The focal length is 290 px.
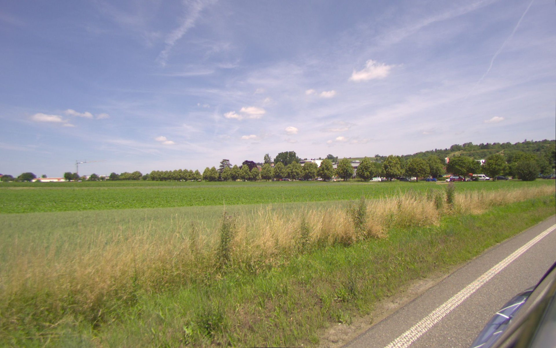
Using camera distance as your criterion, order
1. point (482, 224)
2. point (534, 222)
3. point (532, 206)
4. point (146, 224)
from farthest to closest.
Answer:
point (532, 206) → point (146, 224) → point (534, 222) → point (482, 224)

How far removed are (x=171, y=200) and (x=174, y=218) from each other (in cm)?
1470

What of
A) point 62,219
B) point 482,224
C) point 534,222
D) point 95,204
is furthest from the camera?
point 95,204

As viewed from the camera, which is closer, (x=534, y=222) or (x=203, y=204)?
(x=534, y=222)

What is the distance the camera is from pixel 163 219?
12.0 metres

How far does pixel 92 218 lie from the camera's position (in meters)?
13.0

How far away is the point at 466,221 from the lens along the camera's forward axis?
7.95 metres

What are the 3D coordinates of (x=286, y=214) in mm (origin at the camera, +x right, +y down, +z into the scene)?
(561, 1852, 12769)

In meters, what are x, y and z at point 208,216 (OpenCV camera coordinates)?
(-3.05, 2.04, 13.32)

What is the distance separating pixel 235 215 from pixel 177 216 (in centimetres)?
265

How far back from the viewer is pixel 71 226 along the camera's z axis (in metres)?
10.3

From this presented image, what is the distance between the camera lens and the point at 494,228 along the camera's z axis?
23.8 feet

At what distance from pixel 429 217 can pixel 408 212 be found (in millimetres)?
642

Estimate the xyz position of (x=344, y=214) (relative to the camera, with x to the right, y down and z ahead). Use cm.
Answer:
(195, 117, 798)

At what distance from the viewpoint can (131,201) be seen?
25.7 metres

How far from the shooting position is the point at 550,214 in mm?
9962

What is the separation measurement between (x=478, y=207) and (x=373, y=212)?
497 cm

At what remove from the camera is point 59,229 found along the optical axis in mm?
9896

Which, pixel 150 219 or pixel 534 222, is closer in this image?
pixel 534 222

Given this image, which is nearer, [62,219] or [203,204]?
[62,219]

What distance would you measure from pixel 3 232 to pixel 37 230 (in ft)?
3.05

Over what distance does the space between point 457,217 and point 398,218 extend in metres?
2.72

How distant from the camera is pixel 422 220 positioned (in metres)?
7.45
